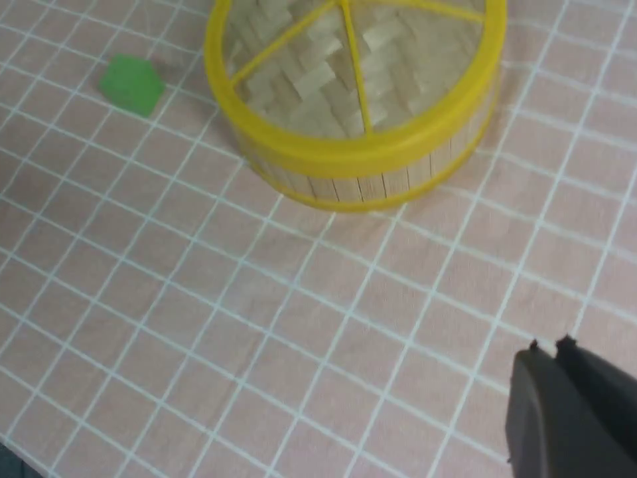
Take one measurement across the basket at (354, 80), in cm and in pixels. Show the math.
Actual size ≈ 20.9 cm
Opposite edges: (219, 105), (494, 105)
Size in pixels = 494 − 219 = 275 px
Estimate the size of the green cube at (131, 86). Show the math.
Actual size ≈ 5.1 cm
Opposite edges: (120, 108), (145, 60)
Size in pixels = √((145 − 120)² + (108 − 60)²) = 54 px
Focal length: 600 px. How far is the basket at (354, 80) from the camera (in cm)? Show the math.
Depth = focal length × actual size ÷ size in pixels = 600 × 20.9 ÷ 275 = 45.6 cm
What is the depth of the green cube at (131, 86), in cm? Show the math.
Depth = focal length × actual size ÷ size in pixels = 600 × 5.1 ÷ 54 = 56.7 cm
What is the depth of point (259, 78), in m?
0.45
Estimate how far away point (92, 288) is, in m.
0.51
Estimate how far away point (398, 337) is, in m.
0.44
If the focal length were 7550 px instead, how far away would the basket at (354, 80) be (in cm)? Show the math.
Depth = focal length × actual size ÷ size in pixels = 7550 × 20.9 ÷ 275 = 573.8 cm
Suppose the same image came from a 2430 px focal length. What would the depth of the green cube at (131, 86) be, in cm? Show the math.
Depth = focal length × actual size ÷ size in pixels = 2430 × 5.1 ÷ 54 = 229.5 cm
